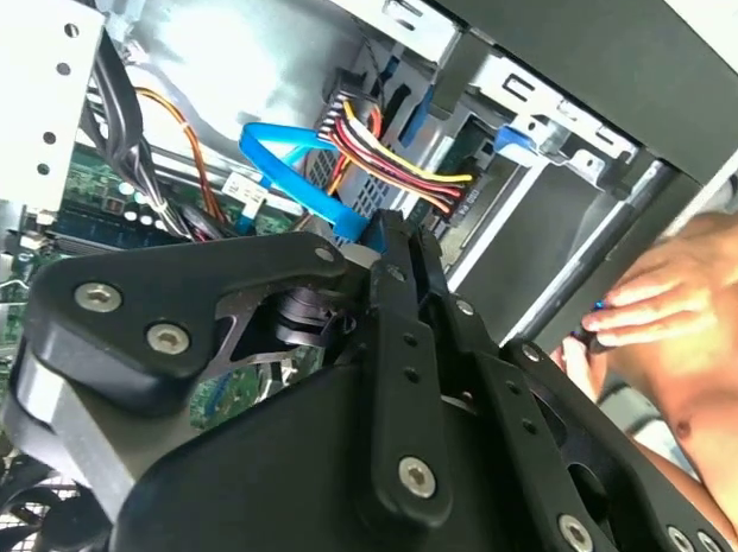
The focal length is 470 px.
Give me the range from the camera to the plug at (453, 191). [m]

about 0.180 metres

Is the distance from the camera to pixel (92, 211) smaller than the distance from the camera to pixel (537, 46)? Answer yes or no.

no

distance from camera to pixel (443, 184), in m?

about 0.178 metres

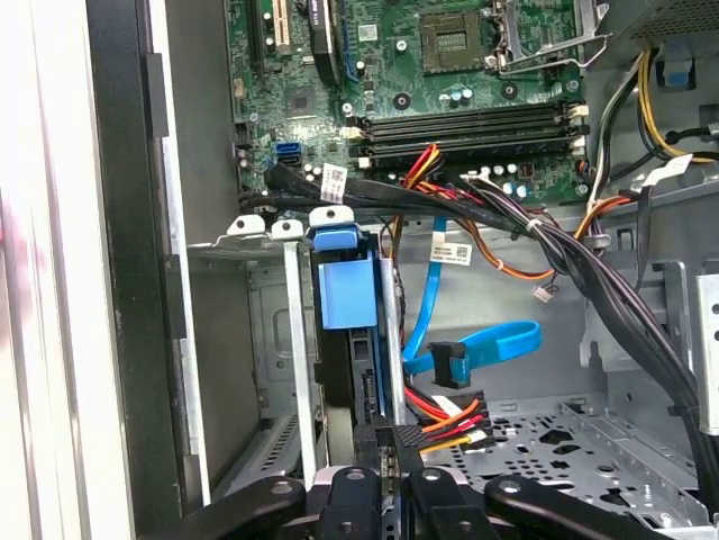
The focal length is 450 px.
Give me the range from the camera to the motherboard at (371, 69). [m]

about 0.312 metres

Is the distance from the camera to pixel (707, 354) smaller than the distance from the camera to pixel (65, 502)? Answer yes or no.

yes

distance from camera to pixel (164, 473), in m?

about 0.162 metres

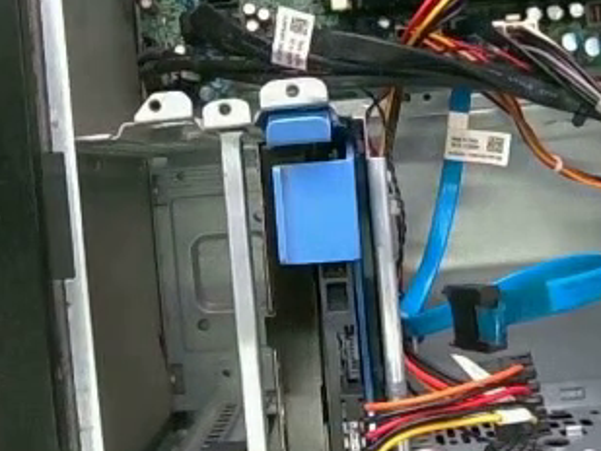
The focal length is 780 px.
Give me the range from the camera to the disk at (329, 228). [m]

about 0.200 metres

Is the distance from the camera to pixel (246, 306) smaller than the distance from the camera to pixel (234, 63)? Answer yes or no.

yes

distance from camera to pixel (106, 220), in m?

about 0.286 metres

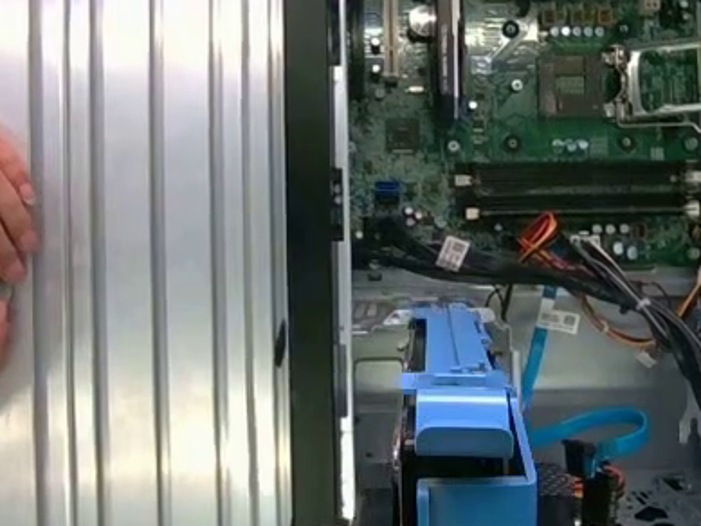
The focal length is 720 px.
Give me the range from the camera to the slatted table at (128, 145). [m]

about 0.484 metres

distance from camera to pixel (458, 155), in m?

about 0.455 metres

